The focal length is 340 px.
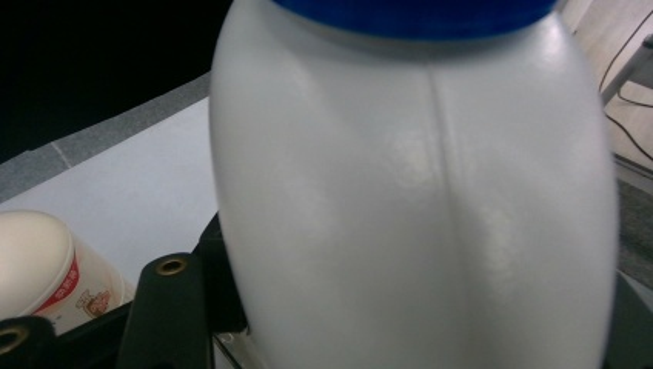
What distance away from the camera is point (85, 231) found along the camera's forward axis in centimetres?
33.3

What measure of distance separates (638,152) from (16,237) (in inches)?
70.66

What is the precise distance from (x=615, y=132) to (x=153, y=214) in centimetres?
173.6

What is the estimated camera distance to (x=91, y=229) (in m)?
0.334

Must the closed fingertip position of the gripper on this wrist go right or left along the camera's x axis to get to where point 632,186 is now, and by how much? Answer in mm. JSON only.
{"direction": "right", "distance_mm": 1099}

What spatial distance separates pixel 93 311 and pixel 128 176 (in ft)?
0.844

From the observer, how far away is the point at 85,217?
343 mm

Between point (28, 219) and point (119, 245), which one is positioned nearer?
point (28, 219)

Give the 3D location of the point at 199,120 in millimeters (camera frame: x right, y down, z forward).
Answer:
(-166, -83, 438)

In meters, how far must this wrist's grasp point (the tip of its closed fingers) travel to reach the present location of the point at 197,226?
0.269

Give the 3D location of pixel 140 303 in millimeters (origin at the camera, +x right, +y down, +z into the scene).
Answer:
(-34, 22, 61)

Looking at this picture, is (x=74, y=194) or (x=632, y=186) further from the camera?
(x=632, y=186)

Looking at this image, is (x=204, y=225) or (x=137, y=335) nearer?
(x=137, y=335)

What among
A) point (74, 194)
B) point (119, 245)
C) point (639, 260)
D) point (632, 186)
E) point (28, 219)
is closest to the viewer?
point (28, 219)

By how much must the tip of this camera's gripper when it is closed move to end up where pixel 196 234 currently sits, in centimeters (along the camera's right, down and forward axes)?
(-13.8, 4.4, 22.2)

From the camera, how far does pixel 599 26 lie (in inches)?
72.72

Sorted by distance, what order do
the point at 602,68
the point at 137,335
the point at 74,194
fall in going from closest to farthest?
the point at 137,335 < the point at 74,194 < the point at 602,68

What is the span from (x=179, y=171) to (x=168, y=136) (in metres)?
0.065

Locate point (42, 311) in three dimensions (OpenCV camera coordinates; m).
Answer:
(-0.114, 0.051, 0.133)

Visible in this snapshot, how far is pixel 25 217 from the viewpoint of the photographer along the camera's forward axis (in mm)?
143

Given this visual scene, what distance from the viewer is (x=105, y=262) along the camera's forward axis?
17.6 cm

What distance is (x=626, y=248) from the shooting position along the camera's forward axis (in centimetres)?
104.6

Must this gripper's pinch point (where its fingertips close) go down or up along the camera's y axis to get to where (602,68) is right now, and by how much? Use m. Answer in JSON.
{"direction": "up", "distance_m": 0.575}

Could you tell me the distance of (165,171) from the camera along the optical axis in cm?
38.4

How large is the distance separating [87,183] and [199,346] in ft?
1.325

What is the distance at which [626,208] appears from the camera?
3.742 ft

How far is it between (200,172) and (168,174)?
37mm
